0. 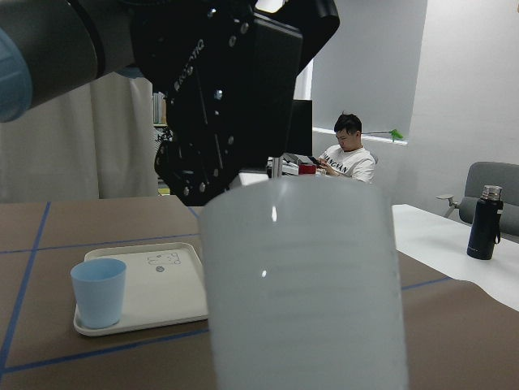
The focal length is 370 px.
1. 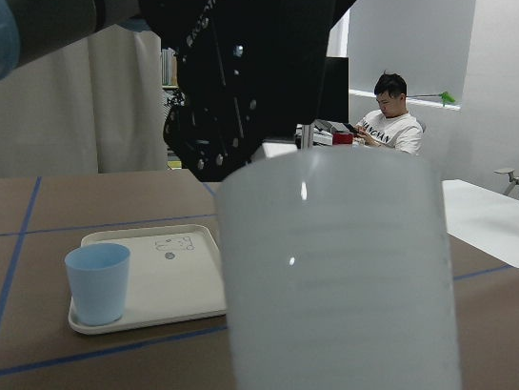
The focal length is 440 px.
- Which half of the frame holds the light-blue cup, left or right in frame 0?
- left
